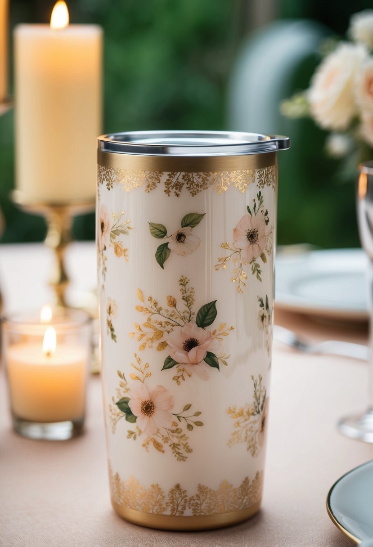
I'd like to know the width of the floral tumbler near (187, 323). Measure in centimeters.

8.3 cm.

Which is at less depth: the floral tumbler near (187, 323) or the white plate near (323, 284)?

The floral tumbler.

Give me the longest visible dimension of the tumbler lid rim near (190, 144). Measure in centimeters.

9.4 cm.

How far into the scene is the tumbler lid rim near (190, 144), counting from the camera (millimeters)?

587 mm.

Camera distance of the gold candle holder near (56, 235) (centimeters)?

80.5 cm.

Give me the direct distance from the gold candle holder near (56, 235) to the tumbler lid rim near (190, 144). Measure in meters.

0.242 m.

